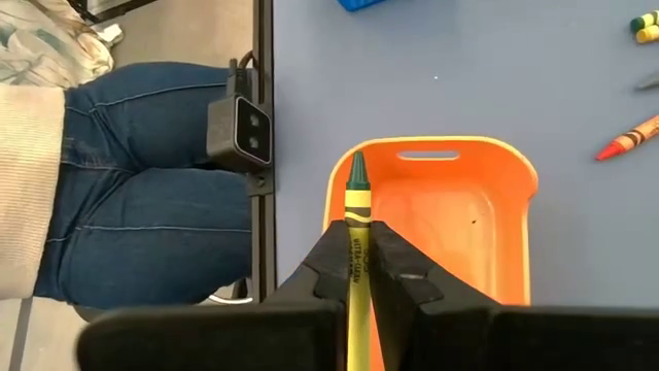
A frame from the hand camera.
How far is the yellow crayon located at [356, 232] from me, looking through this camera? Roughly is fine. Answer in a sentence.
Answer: The yellow crayon located at [356, 232] appears at a camera distance of 99 millimetres.
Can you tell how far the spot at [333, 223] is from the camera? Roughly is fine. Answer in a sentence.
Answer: The spot at [333, 223] is at a depth of 103 millimetres.
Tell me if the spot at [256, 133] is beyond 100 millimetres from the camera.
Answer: yes
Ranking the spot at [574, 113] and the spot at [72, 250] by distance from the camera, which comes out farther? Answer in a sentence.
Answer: Ranking the spot at [574, 113] and the spot at [72, 250] by depth, the farther comes out as the spot at [72, 250].
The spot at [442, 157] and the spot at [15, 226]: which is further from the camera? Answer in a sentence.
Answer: Of the two, the spot at [442, 157] and the spot at [15, 226], the farther is the spot at [15, 226].
